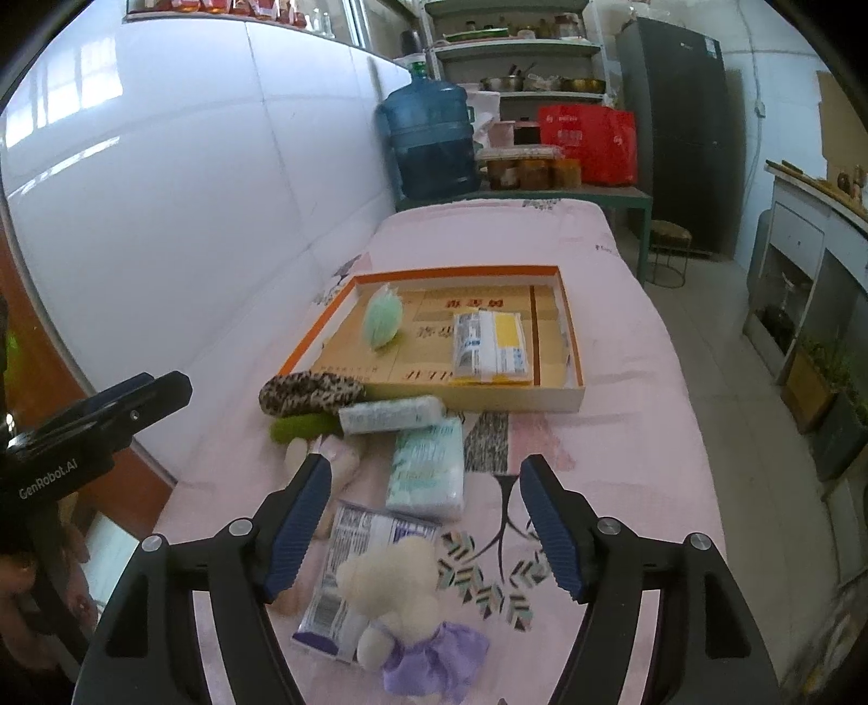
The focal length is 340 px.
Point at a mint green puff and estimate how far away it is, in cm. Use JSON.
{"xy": [383, 323], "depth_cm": 35.9}
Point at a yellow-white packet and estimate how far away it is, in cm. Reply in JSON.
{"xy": [491, 350], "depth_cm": 31.5}
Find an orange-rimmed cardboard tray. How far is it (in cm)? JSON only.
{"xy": [570, 399], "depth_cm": 25.4}
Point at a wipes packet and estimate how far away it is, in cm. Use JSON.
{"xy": [327, 609], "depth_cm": 16.8}
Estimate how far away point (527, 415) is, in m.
0.27
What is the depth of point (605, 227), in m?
0.60
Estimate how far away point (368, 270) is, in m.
0.58
